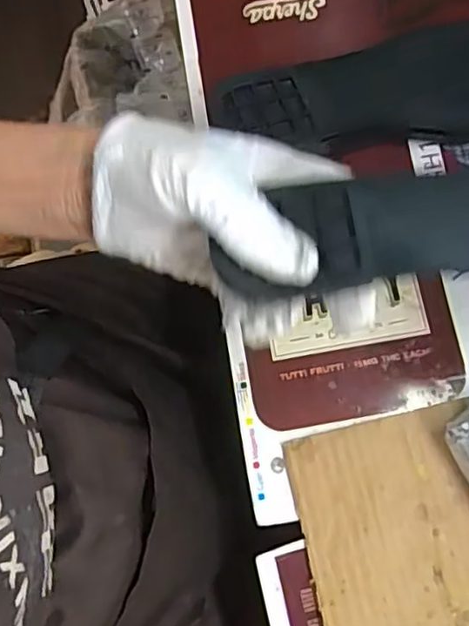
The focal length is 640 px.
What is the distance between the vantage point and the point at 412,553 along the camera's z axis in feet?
1.242

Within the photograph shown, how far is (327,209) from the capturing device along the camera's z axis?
26.7 cm

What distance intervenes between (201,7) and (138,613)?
0.420 metres

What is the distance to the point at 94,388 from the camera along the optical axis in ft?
1.323

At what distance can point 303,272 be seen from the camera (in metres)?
0.243

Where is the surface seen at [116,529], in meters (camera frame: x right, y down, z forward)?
(-0.064, 0.119, 0.367)

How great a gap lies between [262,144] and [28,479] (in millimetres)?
176

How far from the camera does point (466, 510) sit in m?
0.381

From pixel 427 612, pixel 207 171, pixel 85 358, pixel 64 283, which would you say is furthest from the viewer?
pixel 64 283

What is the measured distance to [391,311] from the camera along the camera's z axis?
1.358 feet

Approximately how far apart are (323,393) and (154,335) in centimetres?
17.7

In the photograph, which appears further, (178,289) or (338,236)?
(178,289)

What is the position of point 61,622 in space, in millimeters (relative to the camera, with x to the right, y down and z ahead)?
(-89, 160, 349)

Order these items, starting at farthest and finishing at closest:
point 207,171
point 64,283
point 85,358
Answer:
point 64,283 → point 85,358 → point 207,171

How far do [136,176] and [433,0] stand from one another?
32.4 cm

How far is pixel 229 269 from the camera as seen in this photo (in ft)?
0.867

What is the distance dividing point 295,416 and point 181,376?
14.5cm

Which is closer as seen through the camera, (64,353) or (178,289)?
(64,353)

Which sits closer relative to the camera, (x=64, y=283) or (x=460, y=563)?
(x=460, y=563)

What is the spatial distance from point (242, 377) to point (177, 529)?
106mm

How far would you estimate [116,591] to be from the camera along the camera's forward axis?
1.218 feet

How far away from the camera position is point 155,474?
402mm

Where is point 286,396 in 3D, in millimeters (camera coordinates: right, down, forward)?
(34, 53, 408)
